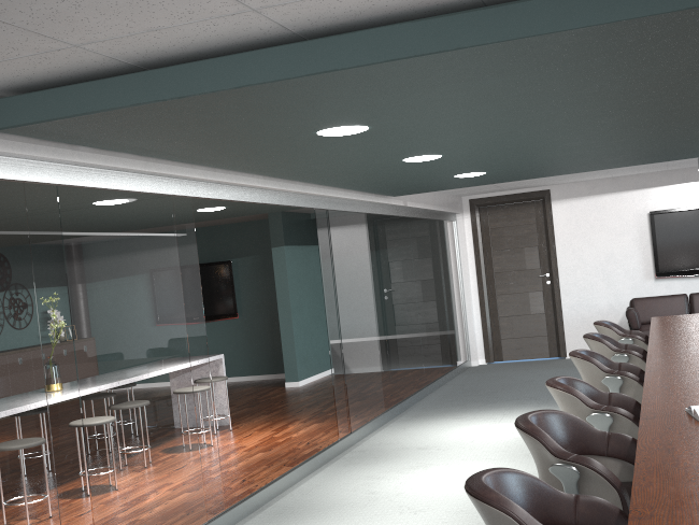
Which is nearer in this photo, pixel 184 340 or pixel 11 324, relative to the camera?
pixel 11 324

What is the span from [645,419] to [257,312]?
33.0ft

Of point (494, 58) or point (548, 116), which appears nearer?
point (494, 58)

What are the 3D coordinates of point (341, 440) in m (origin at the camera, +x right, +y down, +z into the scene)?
(-0.06, 1.36, 7.27)

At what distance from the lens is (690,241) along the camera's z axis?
450 inches

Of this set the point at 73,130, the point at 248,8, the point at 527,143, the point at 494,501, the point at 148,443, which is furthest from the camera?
the point at 527,143

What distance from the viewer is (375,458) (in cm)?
689

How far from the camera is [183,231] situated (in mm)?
5254

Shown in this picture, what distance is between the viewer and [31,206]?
399 centimetres

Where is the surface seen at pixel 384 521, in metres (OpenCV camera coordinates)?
(0.19, 1.41, 5.15)

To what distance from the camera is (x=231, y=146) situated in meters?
4.67

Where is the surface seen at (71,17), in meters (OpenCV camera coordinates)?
(-0.82, -0.72, 2.82)

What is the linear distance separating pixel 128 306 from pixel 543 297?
8312mm

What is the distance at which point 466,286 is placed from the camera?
483 inches

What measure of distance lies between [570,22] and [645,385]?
6.67 feet

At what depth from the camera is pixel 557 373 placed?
10616mm

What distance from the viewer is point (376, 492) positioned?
584 cm

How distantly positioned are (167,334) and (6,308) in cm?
126

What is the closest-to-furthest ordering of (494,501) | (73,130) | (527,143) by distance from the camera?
(494,501) < (73,130) < (527,143)

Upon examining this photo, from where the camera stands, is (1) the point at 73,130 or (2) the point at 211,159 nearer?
(1) the point at 73,130

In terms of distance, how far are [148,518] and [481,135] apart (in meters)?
2.64

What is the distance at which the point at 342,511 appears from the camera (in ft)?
17.9

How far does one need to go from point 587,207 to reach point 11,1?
33.0 ft
